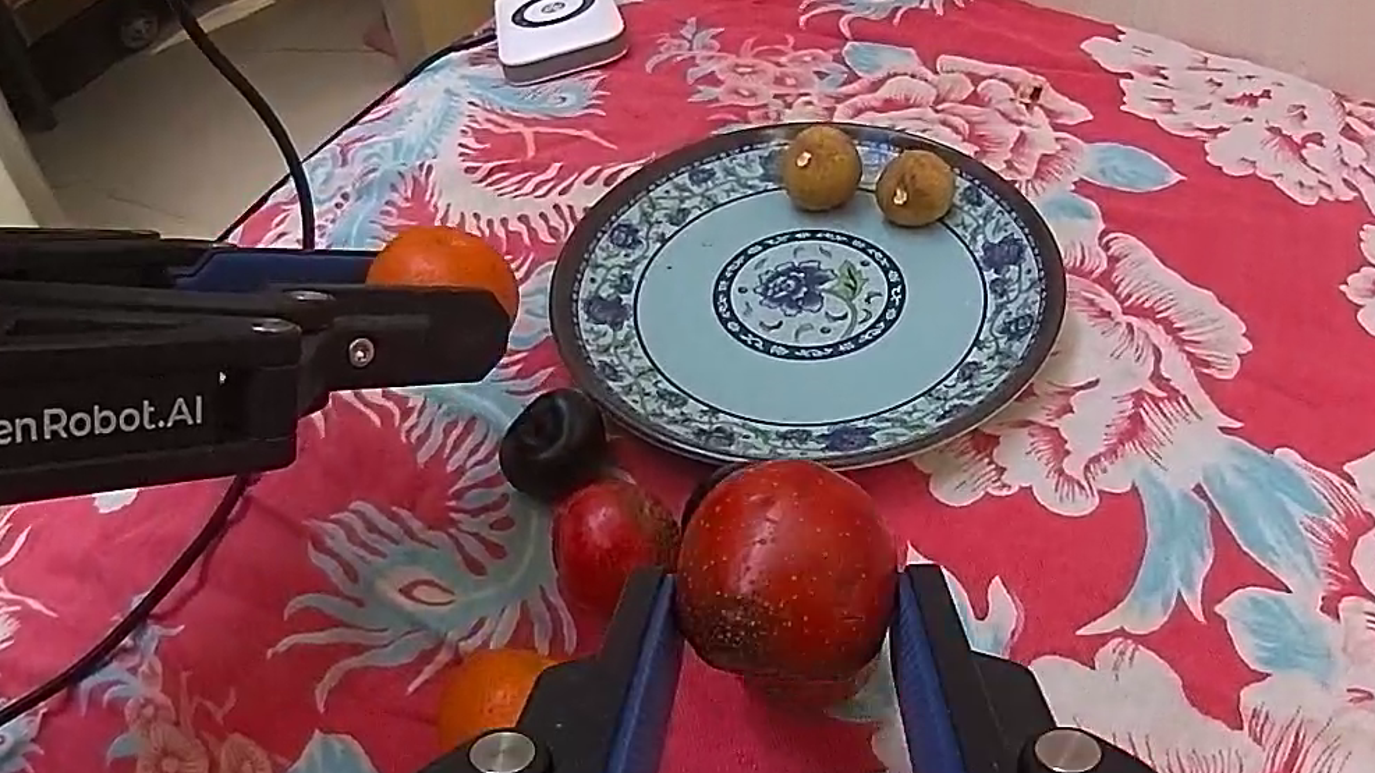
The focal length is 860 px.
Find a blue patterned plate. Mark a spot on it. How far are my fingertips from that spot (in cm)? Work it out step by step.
Where the fingertips would meet: pixel (797, 610), depth ~ 12.9 cm
Blue patterned plate: pixel (730, 323), depth ~ 24.7 cm
Forward = object depth - fingertip depth = 24.7 - 12.9 = 11.8 cm
Right of the fingertips ~ -1.8 cm
Down from the fingertips ~ -5.1 cm
Straight-line distance = sqrt(forward**2 + right**2 + down**2) = sqrt(11.8**2 + (-1.8)**2 + (-5.1)**2) = 13.0 cm
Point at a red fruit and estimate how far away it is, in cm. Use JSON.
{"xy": [606, 531], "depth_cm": 17.4}
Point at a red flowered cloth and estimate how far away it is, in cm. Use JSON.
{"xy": [1326, 500], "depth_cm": 19.6}
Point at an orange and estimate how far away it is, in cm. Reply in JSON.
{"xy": [428, 255], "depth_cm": 16.8}
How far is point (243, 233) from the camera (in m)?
0.307
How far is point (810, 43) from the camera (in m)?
0.368
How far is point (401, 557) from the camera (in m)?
0.200
